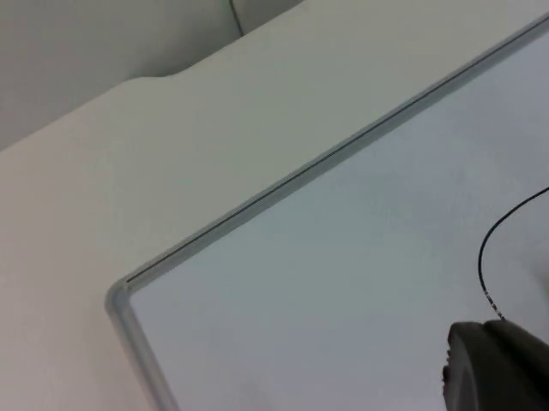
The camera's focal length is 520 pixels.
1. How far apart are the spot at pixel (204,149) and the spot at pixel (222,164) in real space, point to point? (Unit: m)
Best guess: 0.025 meters.
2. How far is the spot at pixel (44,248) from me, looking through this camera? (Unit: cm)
44.1 centimeters from the camera.
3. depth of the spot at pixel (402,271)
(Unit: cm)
Around 37.0 centimeters.
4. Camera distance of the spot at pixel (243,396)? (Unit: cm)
Estimated at 34.9 centimeters.
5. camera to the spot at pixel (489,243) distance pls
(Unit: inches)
That's 14.5 inches.
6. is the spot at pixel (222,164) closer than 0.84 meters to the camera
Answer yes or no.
Yes
